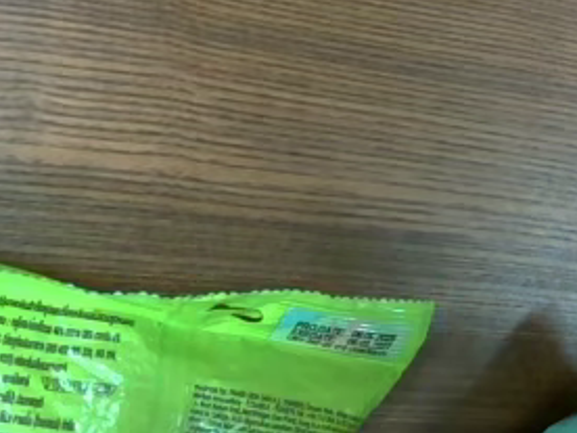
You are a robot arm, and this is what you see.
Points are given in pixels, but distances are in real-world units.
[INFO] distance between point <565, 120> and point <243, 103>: 5in
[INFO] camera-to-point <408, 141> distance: 9in
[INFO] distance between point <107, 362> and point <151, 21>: 4in
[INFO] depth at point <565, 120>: 10in
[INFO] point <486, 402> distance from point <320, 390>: 3in
